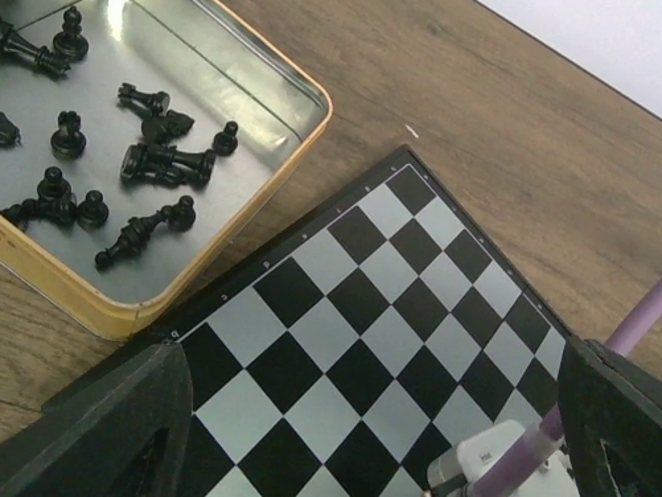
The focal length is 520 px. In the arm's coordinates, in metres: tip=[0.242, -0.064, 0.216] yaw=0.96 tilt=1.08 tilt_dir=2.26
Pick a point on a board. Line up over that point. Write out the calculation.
Board: at (377, 335)
Spot straight below the gripper: (191, 462)
Offset right in the picture ≈ 0.096 m
Offset up in the picture ≈ 0.072 m
Picture right, in the arm's axes = (cos(yaw), sin(yaw)) = (cos(0.96), sin(0.96)) = (0.574, 0.819)
Picture up, in the arm's axes = (-sin(yaw), cos(yaw)) = (-0.819, 0.574)
Move = offset right * picture right + offset up * picture up = 0.096 * (0.574, 0.819) + 0.072 * (-0.819, 0.574) = (-0.004, 0.120) m
New position = tip + move = (0.242, -0.064) + (-0.004, 0.120) = (0.238, 0.056) m
Length of the move = sqrt((-0.004)^2 + 0.120^2) = 0.120 m
Lined up before the move (within 0.02 m)? 0.120 >= 0.02, so no
